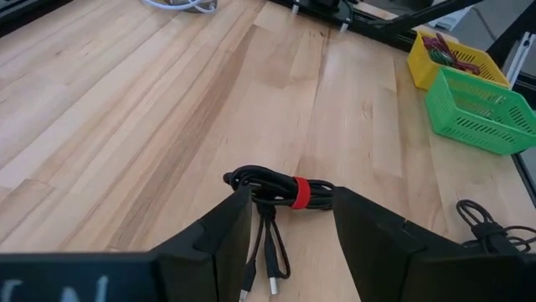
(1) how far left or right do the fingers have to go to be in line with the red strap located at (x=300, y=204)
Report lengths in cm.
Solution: 1.8 centimeters to the right, more or less.
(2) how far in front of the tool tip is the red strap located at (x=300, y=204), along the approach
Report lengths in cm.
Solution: 12.7 centimeters forward.
